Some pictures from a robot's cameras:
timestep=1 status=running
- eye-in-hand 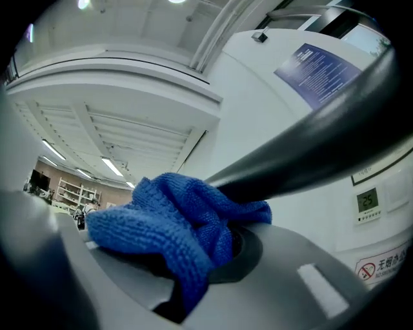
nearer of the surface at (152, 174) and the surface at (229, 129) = The surface at (229, 129).
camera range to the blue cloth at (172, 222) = 0.062 m.
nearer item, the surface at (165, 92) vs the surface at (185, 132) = The surface at (165, 92).
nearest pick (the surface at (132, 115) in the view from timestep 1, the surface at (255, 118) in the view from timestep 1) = The surface at (255, 118) in the view from timestep 1.
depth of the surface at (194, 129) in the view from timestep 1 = 1.391 m.
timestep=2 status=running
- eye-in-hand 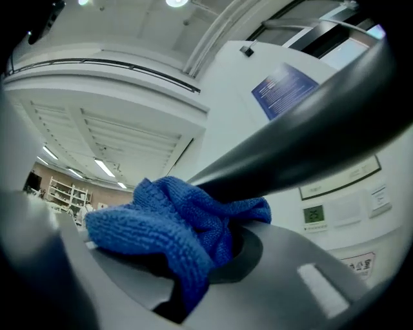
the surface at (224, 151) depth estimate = 0.693 m.
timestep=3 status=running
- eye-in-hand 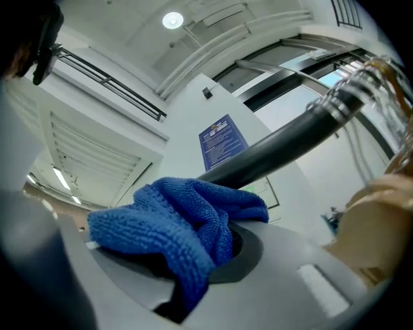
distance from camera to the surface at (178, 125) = 1.257 m.
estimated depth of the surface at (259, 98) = 0.947 m.
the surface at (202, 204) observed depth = 0.072 m.
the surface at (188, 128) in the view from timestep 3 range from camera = 1.010 m.
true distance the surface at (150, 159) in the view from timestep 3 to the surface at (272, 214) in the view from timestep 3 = 1.377 m.
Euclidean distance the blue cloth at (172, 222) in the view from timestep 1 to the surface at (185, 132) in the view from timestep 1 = 1.583 m.
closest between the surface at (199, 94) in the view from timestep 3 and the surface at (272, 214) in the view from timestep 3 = The surface at (272, 214) in the view from timestep 3.
